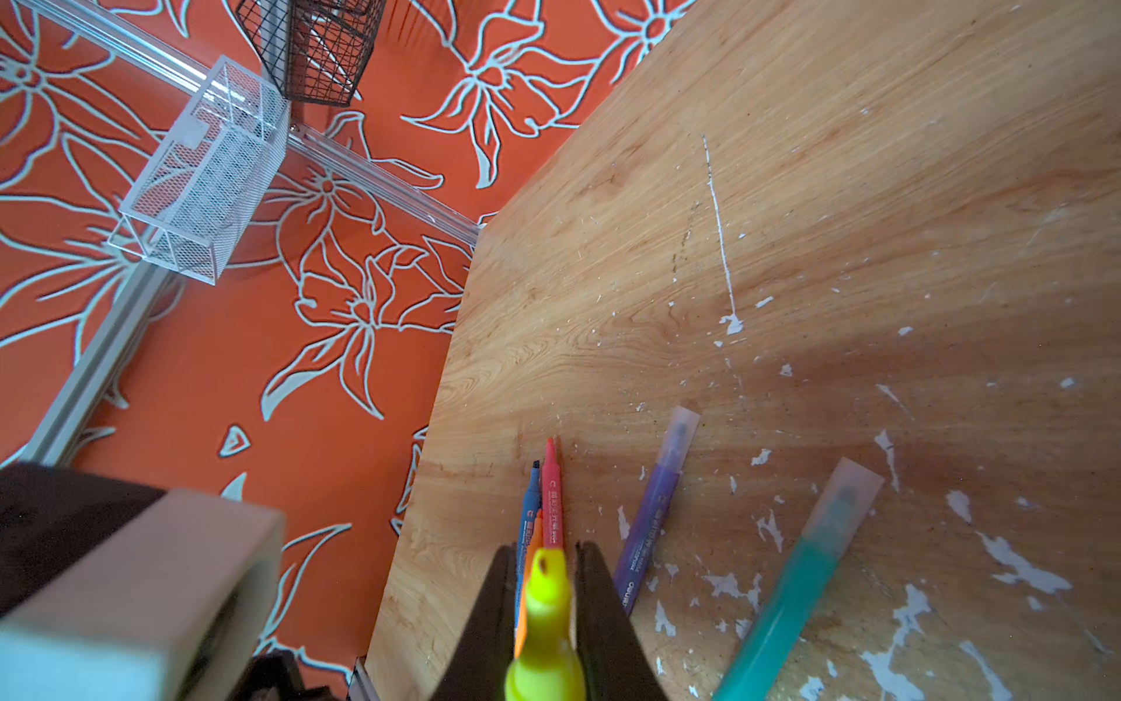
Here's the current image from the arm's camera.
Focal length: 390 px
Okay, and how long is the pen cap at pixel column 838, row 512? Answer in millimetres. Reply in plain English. The real-world length of the pen cap at pixel column 838, row 512 comes to approximately 35 mm.
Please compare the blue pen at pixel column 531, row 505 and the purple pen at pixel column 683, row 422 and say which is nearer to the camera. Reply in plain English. The blue pen at pixel column 531, row 505 and the purple pen at pixel column 683, row 422 differ in depth, and the closer of them is the purple pen.
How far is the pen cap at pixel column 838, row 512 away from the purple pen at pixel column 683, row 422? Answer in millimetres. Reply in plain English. distance from the pen cap at pixel column 838, row 512 to the purple pen at pixel column 683, row 422 is roughly 89 mm
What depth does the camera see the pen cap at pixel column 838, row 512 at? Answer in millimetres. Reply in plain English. Seen from the camera, the pen cap at pixel column 838, row 512 lies at a depth of 160 mm.
